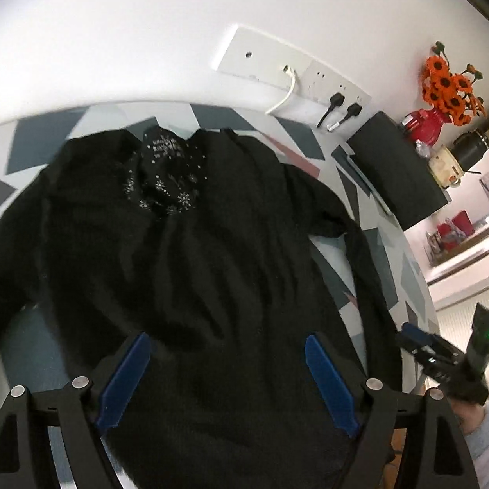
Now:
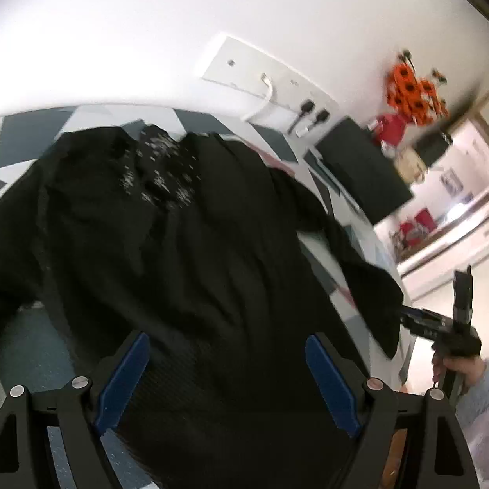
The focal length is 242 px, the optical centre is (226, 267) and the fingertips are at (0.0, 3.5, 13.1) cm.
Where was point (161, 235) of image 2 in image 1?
[158, 241]
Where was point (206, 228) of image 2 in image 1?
[207, 233]
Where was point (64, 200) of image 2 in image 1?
[66, 207]
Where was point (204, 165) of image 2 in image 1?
[213, 164]
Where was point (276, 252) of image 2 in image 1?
[281, 260]
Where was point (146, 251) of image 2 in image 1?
[143, 257]
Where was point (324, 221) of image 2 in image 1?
[343, 226]
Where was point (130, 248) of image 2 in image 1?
[125, 255]
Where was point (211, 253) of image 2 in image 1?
[207, 261]
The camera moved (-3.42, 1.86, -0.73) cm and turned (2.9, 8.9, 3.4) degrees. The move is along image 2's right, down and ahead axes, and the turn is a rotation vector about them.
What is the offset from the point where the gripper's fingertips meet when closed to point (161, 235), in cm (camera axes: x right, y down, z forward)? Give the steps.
In image 1: (158, 241)
Lens distortion: small
Without the rotation = (158, 241) rotated by (-2.9, -8.9, -3.4) degrees = (114, 258)
Shift in x = 114 - 161 = -47 px
Pixels from centre = 114 - 226 = -112 px
Depth = (focal length * move right - pixels from centre * move ahead) / shift = (242 * (-3.42) - (-112) * (-0.73)) / (-47) = (-827.64 - 81.76) / (-47) = -909.4 / (-47) = 19.3 cm
Right of the camera: about -5.4 cm
Down from the camera: about -2.6 cm
From the fingertips = (right, down, depth) - fingertips = (-5.4, -2.6, 19.3) - (0.0, 3.5, 13.1) = (-5.4, -6.1, 6.2) cm
Between the fingers? no
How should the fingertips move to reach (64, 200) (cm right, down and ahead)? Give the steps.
In image 1: (66, 207)
Lens distortion: too large to triangulate
Estimated depth: about 15.0 cm
Right of the camera: about -12.5 cm
Down from the camera: about -5.1 cm
From the fingertips = (right, down, depth) - fingertips = (-12.5, -5.1, 15.0) - (0.0, 3.5, 13.1) = (-12.5, -8.6, 1.9) cm
Between the fingers? no
